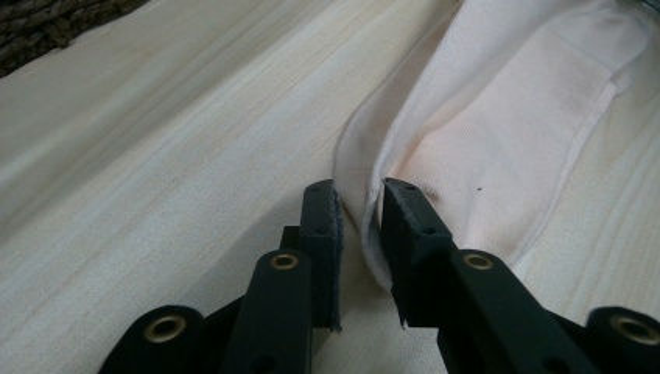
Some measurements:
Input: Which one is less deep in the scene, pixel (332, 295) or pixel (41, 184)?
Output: pixel (332, 295)
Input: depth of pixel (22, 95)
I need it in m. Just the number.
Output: 0.11
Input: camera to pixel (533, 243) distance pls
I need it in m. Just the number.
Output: 0.12
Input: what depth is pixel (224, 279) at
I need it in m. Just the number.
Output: 0.11
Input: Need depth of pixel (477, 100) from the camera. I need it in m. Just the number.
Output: 0.13
